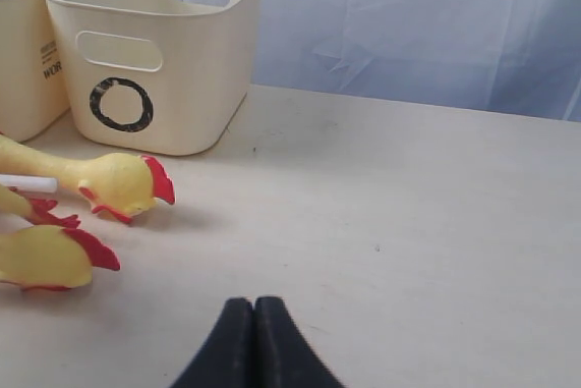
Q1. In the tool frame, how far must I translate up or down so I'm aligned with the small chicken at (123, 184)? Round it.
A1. Down 0.06m.

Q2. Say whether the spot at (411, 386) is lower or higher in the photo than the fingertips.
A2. Lower.

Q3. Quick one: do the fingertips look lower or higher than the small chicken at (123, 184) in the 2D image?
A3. Lower.

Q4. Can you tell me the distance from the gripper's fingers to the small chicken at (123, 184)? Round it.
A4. 0.30m.

